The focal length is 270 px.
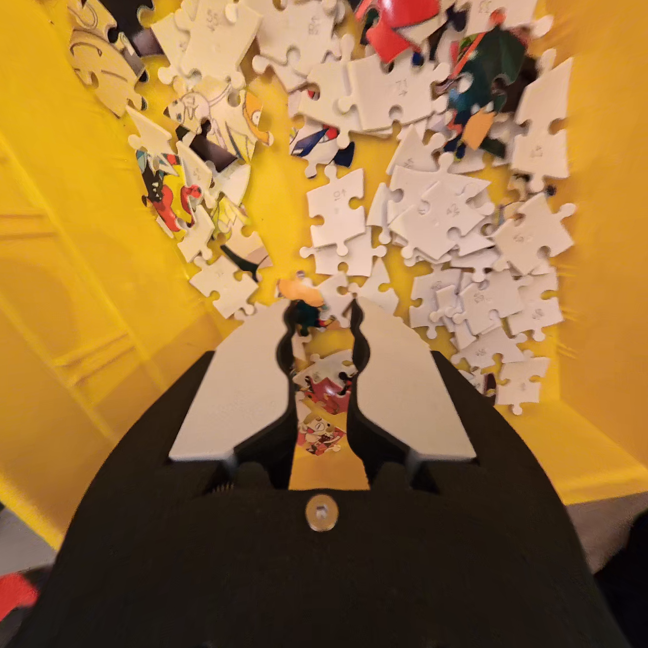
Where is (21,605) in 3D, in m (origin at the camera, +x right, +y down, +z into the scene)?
(-1.696, 1.579, 1.526)

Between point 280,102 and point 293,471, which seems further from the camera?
point 293,471

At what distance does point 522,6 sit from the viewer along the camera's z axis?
3.81 inches

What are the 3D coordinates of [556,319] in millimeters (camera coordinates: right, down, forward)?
(122, -3, 142)

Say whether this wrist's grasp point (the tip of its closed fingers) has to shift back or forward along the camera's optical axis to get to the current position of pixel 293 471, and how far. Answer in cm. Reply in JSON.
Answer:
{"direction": "forward", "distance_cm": 4.3}

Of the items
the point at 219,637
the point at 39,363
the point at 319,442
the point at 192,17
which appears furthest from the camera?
the point at 319,442

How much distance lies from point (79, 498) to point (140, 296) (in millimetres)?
75

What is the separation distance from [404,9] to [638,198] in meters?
0.105

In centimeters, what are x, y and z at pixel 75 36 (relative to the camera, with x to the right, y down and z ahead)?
(-9.9, -11.4, 10.8)

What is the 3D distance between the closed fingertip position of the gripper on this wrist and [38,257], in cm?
10.8

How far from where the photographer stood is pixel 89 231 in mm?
105

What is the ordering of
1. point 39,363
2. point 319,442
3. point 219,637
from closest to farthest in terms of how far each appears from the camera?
point 219,637 < point 39,363 < point 319,442

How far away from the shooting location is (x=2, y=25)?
9.3 centimetres

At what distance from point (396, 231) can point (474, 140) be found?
0.045 meters

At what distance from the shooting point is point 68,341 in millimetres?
90

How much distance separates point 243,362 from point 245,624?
0.060 m

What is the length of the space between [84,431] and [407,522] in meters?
0.101

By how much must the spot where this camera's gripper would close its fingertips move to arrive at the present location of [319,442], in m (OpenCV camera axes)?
(-0.003, 0.091, 0.041)

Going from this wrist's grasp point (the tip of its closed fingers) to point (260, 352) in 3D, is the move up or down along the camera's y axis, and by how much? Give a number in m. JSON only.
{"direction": "down", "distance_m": 0.020}

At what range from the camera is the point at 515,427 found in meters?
0.162

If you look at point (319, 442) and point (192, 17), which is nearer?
point (192, 17)

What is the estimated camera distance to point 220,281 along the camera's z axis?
0.146 m

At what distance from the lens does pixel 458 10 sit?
0.098 metres

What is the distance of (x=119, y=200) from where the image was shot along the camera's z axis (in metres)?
0.120

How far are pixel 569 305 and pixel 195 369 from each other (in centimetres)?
17.4

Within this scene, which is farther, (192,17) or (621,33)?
(192,17)

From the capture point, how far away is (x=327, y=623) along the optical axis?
0.038 meters
